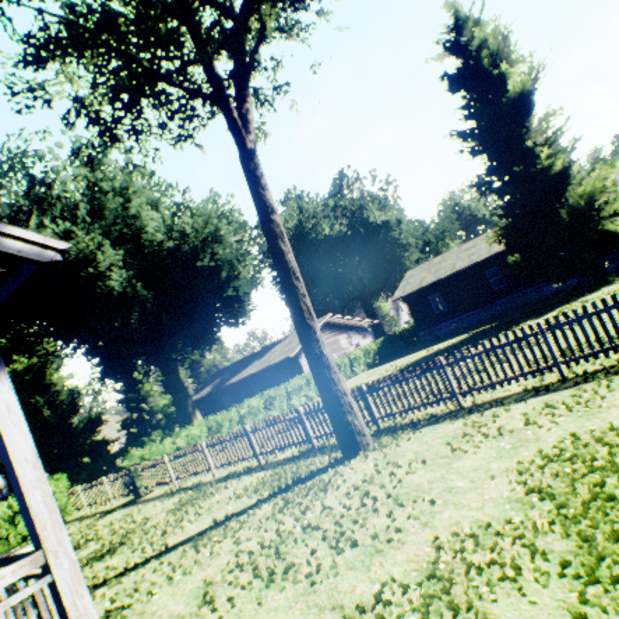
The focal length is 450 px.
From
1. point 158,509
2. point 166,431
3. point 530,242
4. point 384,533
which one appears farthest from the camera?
point 166,431

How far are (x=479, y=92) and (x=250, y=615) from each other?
31.9 m

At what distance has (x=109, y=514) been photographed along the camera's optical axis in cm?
1872

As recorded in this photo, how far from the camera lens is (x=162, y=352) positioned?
4019cm

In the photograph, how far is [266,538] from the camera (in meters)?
7.97

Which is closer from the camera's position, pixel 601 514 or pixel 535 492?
pixel 601 514

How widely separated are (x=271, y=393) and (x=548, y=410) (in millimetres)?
20457

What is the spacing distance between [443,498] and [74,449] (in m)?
54.0

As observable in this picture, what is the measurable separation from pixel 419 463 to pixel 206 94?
10.2m

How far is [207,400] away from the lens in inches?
1917

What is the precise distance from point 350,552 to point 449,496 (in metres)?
1.64

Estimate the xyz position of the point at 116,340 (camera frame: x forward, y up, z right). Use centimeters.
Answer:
(3716, -255, -1571)

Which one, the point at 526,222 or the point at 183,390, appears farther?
the point at 183,390

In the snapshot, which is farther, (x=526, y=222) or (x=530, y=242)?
(x=526, y=222)

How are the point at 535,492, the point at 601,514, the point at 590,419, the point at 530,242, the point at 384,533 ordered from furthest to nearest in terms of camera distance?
the point at 530,242 → the point at 590,419 → the point at 384,533 → the point at 535,492 → the point at 601,514

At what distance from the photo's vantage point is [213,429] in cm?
2337

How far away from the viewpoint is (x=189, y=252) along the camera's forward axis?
32152mm

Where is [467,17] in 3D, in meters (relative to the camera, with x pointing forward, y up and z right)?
(28.68, 18.68, 10.16)

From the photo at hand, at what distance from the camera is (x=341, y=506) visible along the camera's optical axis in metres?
7.92

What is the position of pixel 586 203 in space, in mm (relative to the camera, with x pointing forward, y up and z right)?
(25841, 6227, 16305)

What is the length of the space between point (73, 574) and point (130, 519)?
1370 cm

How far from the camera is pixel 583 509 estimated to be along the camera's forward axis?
4536 millimetres

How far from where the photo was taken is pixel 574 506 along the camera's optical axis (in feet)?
15.4
